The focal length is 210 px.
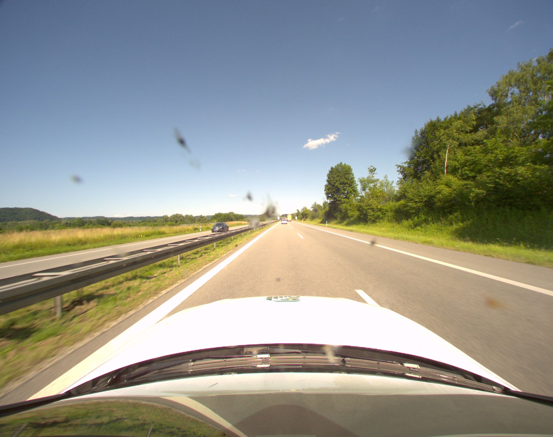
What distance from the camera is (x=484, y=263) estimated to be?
6.54m

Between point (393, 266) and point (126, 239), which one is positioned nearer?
point (393, 266)

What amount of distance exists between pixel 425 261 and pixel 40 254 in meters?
21.2

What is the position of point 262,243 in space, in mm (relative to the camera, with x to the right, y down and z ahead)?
(-1091, 1623, 12968)

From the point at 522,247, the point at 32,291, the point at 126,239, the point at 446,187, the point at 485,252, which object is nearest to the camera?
the point at 32,291

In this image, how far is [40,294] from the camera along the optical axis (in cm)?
291

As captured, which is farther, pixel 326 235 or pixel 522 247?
pixel 326 235

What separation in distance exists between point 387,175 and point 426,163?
8.21 metres

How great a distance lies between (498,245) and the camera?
352 inches

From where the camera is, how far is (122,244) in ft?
59.5

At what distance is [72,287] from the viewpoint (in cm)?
338

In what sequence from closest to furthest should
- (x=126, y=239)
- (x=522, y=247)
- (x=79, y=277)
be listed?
(x=79, y=277) → (x=522, y=247) → (x=126, y=239)

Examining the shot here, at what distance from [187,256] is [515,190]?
17.8 m

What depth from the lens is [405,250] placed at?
370 inches

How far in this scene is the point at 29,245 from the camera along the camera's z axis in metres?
16.4

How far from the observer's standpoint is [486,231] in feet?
40.1

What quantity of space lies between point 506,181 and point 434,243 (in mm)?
6009

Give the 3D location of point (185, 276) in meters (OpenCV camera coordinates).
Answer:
(-2.51, 1.56, 5.49)

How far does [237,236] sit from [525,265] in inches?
582

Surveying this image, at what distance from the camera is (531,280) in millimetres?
4743

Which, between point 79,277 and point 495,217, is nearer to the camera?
point 79,277

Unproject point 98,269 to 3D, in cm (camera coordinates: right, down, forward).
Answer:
(-336, 94, 382)

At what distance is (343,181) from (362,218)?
13.8 meters
